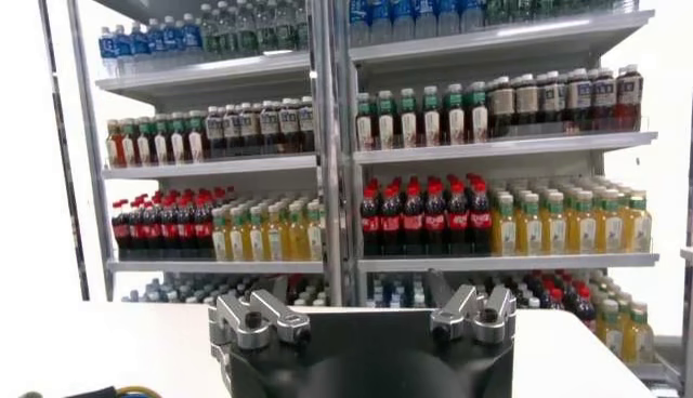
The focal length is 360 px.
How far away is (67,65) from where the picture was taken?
6.582ft

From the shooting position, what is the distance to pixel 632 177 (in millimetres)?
1357

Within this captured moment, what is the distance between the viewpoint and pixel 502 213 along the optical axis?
1.104m

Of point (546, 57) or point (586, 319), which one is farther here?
point (546, 57)

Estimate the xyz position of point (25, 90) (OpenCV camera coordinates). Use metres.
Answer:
(-1.943, -0.676, 2.133)

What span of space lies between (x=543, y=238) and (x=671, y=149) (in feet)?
2.405

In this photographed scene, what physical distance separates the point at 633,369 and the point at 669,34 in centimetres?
120.4

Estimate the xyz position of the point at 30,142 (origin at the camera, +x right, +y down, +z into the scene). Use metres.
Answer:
(-1.947, -0.372, 2.170)

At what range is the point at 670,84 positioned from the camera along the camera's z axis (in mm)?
1347

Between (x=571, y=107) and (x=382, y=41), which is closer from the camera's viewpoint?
(x=571, y=107)

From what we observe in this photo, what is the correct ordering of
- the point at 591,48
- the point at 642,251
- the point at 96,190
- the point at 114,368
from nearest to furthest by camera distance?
the point at 114,368
the point at 642,251
the point at 591,48
the point at 96,190

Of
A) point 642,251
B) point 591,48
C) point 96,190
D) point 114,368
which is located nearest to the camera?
point 114,368

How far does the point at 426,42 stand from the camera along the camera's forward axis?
44.11 inches

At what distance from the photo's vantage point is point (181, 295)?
136.8 cm

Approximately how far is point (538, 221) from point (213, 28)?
1.275 metres

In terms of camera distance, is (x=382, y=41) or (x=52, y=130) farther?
(x=52, y=130)

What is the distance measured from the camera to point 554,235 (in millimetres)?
1080

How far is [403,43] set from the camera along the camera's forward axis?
1130 mm

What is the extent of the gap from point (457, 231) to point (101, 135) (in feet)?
6.853

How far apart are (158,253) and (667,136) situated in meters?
1.984

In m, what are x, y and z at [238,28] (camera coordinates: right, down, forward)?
(-0.391, -0.612, 1.251)

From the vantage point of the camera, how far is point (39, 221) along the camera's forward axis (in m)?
2.229

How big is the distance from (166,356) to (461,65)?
4.280 ft
